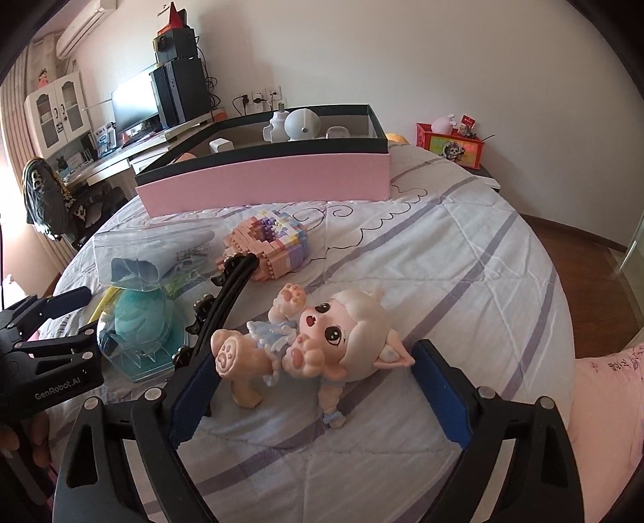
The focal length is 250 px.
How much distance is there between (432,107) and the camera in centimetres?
99.4

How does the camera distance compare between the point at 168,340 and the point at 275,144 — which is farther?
the point at 275,144

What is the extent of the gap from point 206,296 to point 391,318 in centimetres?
10.0

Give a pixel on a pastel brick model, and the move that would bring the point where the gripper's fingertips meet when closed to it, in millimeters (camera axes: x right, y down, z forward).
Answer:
[274,246], offset (-27, -55, 21)

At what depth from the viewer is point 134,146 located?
2.928 feet

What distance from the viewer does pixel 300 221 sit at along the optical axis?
0.200 meters

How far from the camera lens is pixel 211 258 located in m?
0.179

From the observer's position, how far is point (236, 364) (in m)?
0.084

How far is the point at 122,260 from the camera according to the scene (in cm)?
11.0

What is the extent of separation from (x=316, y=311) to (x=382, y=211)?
0.435ft

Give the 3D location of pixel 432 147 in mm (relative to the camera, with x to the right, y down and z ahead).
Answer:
(551, -616, 981)

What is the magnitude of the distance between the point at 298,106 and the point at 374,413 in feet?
4.718

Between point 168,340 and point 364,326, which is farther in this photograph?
point 168,340

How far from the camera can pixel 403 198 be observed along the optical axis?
212 millimetres

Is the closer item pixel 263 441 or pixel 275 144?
pixel 263 441

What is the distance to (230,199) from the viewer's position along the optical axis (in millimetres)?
232

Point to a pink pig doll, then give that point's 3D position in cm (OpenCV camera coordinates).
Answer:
(322, 342), at (0.2, 2.4, 8.9)

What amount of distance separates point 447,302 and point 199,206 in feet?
0.810

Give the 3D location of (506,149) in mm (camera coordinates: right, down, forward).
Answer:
(1128, -753, 1010)
